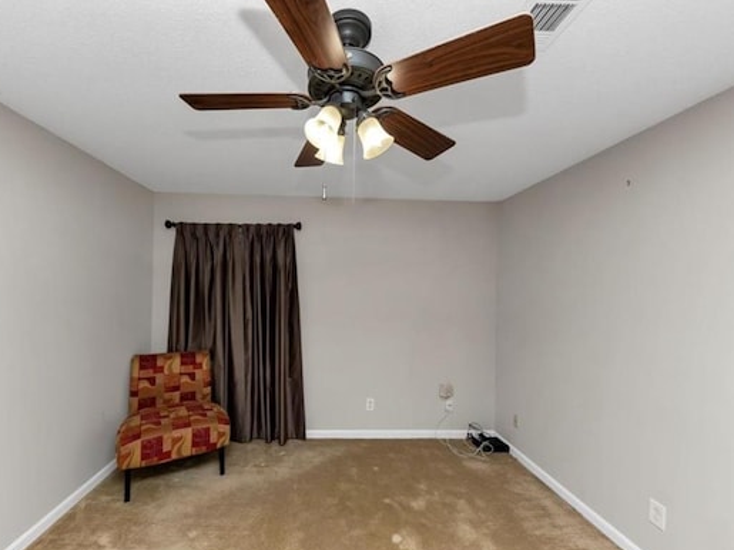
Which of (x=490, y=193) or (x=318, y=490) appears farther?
(x=490, y=193)

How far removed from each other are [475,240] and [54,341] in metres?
3.47

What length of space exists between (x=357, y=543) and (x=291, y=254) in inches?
91.8

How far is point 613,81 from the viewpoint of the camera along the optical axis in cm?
171

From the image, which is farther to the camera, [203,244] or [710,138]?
[203,244]

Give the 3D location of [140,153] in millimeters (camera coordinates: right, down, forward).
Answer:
(-1489, -798, 2486)

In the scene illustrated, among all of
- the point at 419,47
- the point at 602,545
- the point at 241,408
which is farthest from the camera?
the point at 241,408

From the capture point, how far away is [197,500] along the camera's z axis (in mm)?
2496

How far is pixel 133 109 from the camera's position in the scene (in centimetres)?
188

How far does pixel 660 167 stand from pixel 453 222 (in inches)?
74.5

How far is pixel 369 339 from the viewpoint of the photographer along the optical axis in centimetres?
379

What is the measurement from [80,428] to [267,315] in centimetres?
160

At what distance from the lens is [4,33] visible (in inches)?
52.1

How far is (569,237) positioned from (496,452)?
1941mm

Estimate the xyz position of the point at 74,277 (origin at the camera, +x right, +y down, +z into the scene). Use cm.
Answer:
(-189, 1, 241)

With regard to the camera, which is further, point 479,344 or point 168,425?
point 479,344

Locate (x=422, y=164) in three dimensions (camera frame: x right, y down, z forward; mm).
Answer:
(380, -773, 2783)

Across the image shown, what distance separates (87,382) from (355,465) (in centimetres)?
206

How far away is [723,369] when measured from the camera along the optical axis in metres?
1.82

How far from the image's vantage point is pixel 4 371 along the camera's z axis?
1884mm

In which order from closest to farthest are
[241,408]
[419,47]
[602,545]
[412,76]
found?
[412,76], [419,47], [602,545], [241,408]

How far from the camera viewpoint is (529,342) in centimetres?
333

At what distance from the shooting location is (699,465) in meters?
1.90
